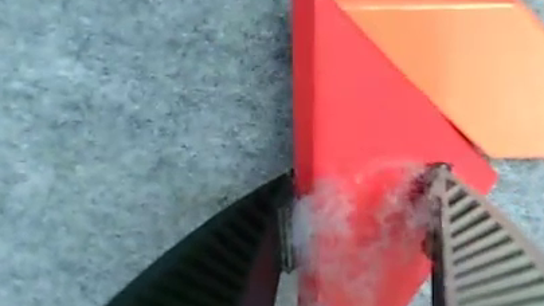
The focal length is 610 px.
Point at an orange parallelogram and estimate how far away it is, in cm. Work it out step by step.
Position in the image: (480, 54)
Edges: (446, 116), (542, 25)
Span in the image = √((542 - 446)² + (116 - 25)²) = 132 px
Real span ≈ 2.3 cm
Distance from the camera = focal length × real span / span in the image = 610 × 2.3 / 132 = 10.6 cm
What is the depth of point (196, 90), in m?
0.113
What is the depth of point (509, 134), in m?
0.112
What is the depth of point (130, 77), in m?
0.112
